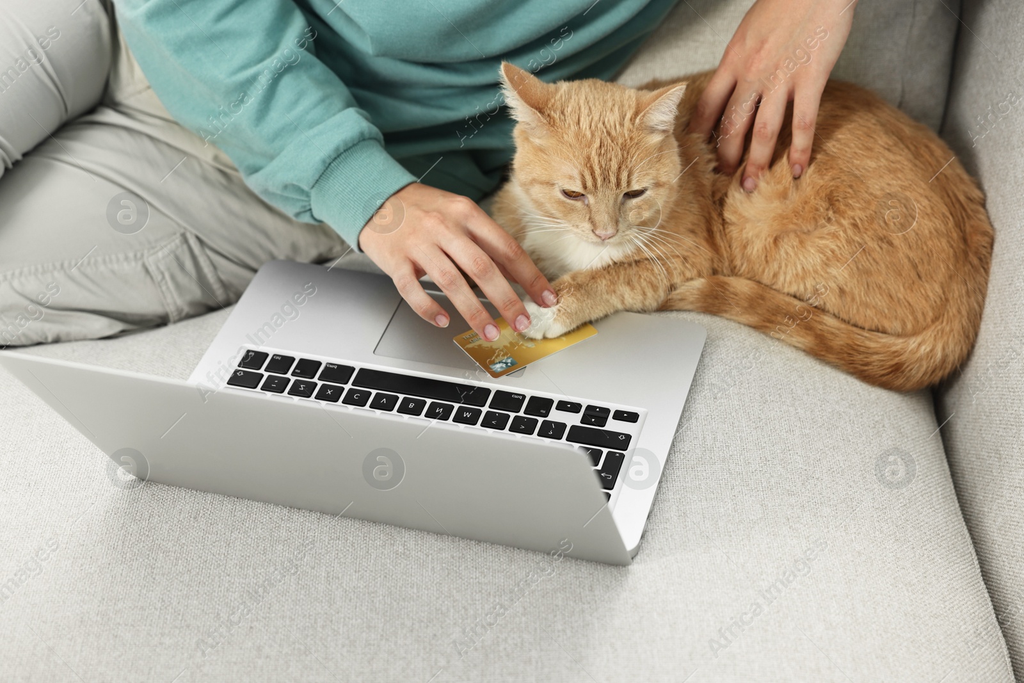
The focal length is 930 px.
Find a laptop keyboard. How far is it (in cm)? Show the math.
Position in the image: (450, 404)
Edge pixels: (239, 365), (635, 438)
Span in the image = √((635 - 239)² + (438 - 365)²) = 403 px
Actual span ≈ 24.0 cm
Distance = focal length × actual span / span in the image = 930 × 24.0 / 403 = 55.4 cm
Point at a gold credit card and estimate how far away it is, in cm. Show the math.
Position in the image: (515, 347)
Edge pixels: (459, 347), (596, 333)
Span in the image = √((596 - 459)² + (347 - 333)²) = 138 px
Actual span ≈ 8.8 cm
Distance = focal length × actual span / span in the image = 930 × 8.8 / 138 = 59.3 cm
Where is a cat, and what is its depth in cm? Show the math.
Position in the image: (762, 247)
Edge pixels: (512, 169), (987, 280)
Span in the image = √((987 - 512)² + (280 - 169)²) = 488 px
Actual span ≈ 32.8 cm
Distance = focal length × actual span / span in the image = 930 × 32.8 / 488 = 62.5 cm
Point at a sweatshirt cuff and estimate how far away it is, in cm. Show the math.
Position in the image: (356, 189)
Edge pixels: (325, 222), (388, 153)
Span in the image = √((388 - 325)² + (222 - 153)²) = 93 px
Actual span ≈ 6.2 cm
Distance = focal length × actual span / span in the image = 930 × 6.2 / 93 = 62.0 cm
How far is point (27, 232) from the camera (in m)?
0.620
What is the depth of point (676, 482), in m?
0.534
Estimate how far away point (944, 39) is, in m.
0.678
